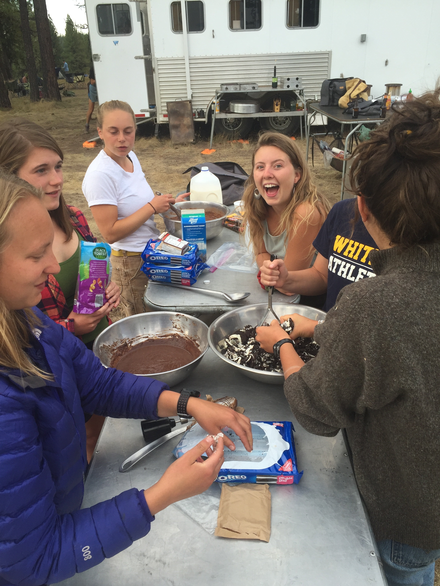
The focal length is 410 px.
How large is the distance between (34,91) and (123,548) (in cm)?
2301

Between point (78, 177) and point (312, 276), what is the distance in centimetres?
797

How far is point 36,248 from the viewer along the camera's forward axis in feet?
3.42

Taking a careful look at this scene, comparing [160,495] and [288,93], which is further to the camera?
[288,93]

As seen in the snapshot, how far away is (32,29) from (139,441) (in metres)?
34.6

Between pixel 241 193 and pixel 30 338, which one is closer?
pixel 30 338

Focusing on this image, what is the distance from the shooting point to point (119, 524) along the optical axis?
3.25ft

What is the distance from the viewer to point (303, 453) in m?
1.34

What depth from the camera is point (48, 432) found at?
1.07 metres

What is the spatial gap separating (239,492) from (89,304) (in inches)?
44.1

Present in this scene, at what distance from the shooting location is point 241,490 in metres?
1.21

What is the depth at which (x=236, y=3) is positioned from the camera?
9.14m

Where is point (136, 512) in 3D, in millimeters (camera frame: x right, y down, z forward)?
(-203, 531, 1002)

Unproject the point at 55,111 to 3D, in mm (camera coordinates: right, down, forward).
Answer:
(-7228, -7980, 18219)

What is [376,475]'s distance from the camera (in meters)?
1.14

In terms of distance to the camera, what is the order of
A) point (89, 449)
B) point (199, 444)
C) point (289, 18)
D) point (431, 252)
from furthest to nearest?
point (289, 18), point (89, 449), point (199, 444), point (431, 252)

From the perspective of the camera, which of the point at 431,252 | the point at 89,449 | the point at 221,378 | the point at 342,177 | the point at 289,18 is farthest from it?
the point at 289,18

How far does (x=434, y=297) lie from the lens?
34.4 inches

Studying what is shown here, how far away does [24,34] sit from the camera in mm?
18406

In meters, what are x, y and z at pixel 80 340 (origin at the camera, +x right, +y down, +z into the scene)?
(-0.52, 0.18, 1.54)

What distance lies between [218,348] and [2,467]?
3.20 ft

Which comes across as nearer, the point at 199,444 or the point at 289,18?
the point at 199,444

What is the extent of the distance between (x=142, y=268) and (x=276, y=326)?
1104mm
